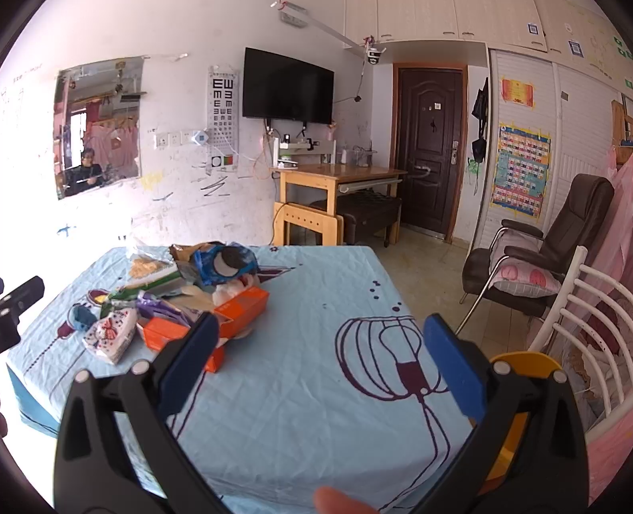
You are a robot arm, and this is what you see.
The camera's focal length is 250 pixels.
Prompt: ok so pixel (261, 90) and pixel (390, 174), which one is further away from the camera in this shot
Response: pixel (390, 174)

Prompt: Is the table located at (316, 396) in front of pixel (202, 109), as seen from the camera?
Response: yes

